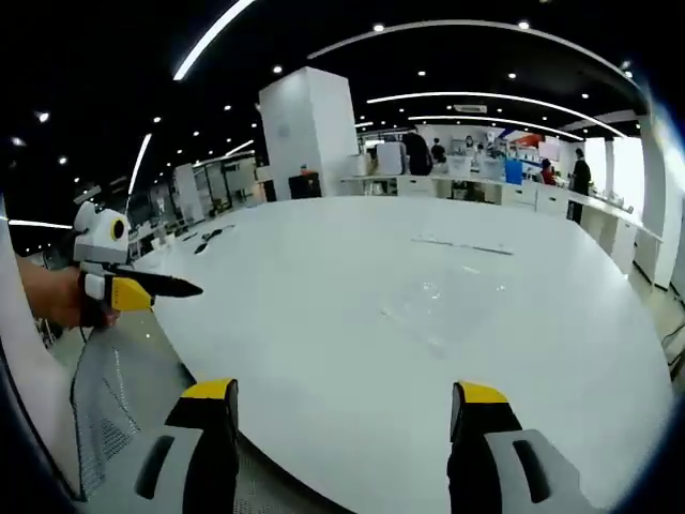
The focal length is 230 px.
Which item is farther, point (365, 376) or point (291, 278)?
point (291, 278)

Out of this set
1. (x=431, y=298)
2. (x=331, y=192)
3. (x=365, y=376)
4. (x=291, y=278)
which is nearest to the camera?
(x=365, y=376)

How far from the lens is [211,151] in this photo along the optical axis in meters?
4.947

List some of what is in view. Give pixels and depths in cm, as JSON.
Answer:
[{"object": "bag", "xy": [444, 300], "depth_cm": 34.6}]

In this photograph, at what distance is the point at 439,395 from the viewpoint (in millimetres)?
204

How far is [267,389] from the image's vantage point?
242mm

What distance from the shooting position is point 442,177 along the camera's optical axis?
2.065 m

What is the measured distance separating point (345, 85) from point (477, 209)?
328.0cm

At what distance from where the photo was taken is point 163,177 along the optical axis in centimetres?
419.4

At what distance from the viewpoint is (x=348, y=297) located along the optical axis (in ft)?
1.298

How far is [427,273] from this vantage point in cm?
42.8

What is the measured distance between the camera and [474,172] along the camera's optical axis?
214.3 cm

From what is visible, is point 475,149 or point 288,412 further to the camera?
point 475,149

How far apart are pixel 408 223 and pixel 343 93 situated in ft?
10.633

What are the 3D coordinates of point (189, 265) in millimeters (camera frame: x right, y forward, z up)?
(-569, 700, 39)

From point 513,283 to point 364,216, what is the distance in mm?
612

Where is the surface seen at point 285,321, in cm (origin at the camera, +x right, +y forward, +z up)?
(-9.5, 35.8, -7.6)

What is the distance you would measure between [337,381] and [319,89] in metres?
3.388
